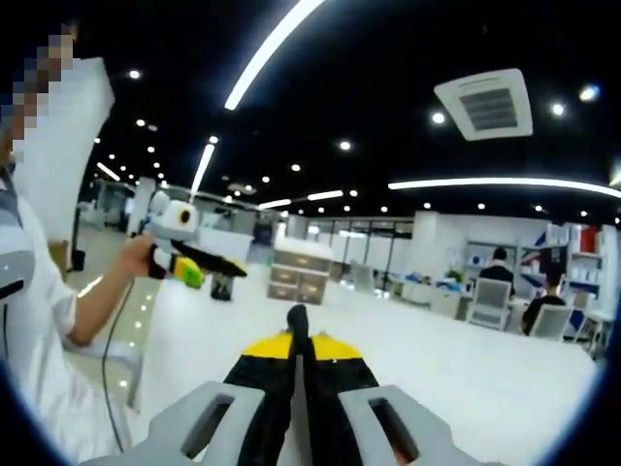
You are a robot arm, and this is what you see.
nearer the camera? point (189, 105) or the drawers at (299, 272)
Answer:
The drawers at (299, 272).
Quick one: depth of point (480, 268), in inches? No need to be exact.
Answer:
Roughly 139 in.
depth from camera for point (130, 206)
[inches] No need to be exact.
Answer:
Roughly 205 in.
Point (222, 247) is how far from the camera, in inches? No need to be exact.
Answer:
Roughly 51 in.
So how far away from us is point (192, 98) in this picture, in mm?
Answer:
Roughly 2144 mm.
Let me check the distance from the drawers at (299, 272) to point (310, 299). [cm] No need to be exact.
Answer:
Roughly 12 cm.
